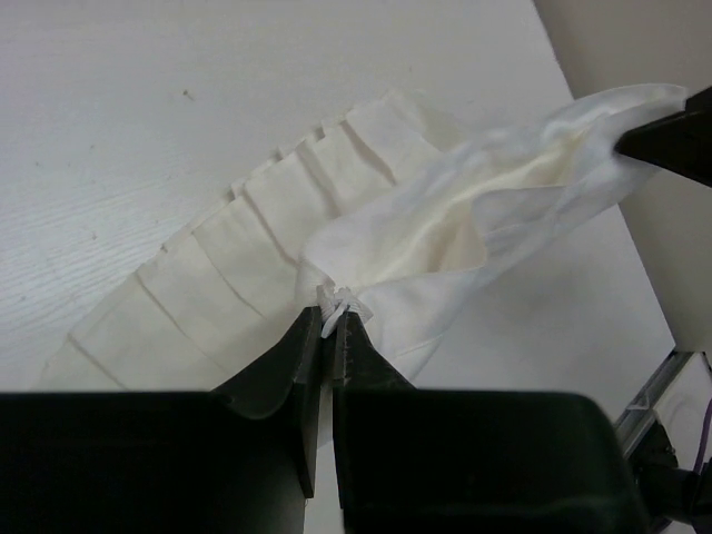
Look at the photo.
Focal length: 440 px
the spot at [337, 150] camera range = 16 inches.
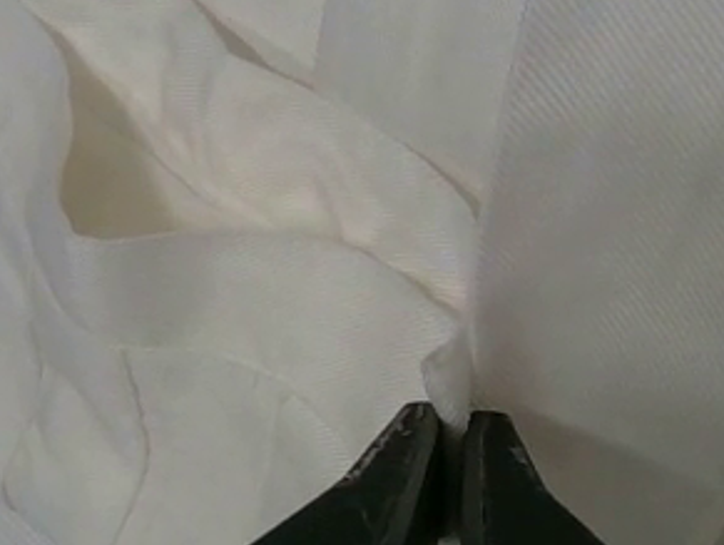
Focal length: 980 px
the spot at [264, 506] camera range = 9 inches.
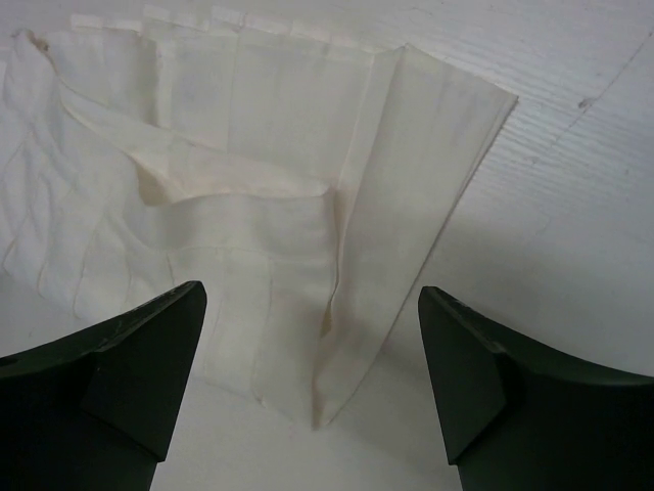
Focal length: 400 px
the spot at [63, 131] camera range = 12 inches.
